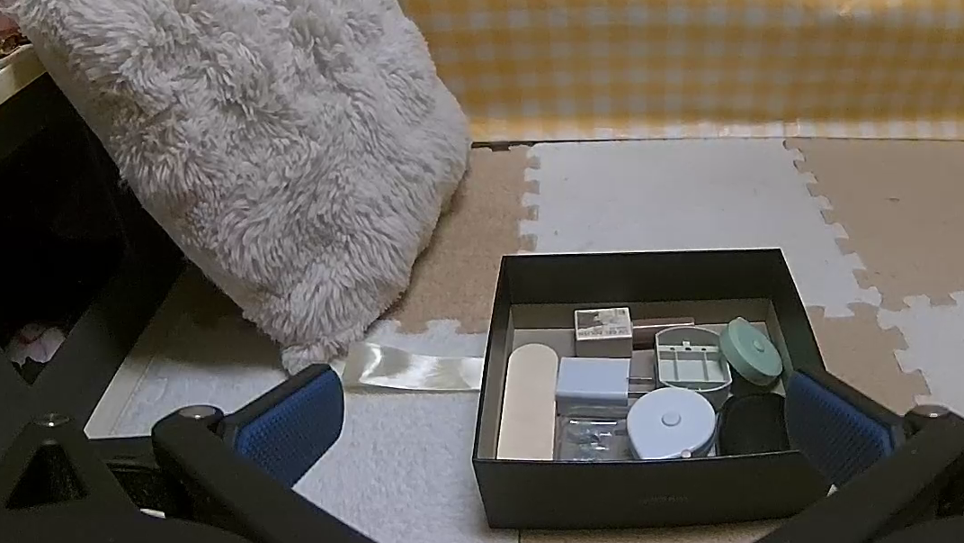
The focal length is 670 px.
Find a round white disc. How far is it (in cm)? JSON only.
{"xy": [672, 422], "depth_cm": 37.1}
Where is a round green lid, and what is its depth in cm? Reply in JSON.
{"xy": [751, 350], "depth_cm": 42.5}
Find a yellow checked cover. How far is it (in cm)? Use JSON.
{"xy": [710, 17], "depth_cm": 63.8}
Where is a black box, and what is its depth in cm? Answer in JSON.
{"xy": [647, 485], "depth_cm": 32.5}
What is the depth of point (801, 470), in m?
0.319
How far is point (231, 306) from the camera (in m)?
0.520
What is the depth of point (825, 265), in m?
0.543
